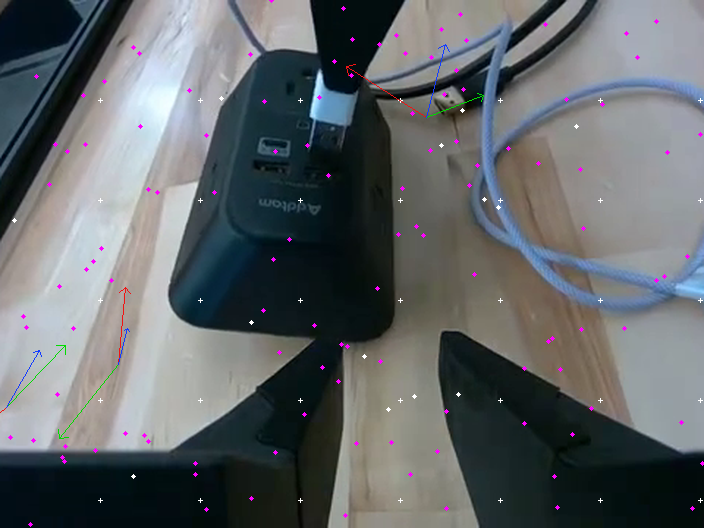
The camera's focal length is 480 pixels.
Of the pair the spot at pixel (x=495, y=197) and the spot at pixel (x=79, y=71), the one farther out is the spot at pixel (x=79, y=71).
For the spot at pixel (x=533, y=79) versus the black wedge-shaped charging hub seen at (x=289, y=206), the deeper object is the spot at pixel (x=533, y=79).
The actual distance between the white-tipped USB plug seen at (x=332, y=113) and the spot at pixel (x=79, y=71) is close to 342 millimetres.
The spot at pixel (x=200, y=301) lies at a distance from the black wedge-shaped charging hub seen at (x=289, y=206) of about 50 millimetres.
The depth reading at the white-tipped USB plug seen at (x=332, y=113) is 166 millimetres.
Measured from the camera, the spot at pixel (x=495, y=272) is 193 millimetres away.
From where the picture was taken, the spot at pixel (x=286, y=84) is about 198 millimetres away.
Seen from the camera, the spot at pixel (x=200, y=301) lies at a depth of 175 millimetres.
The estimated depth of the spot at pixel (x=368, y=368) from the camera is 184 millimetres.
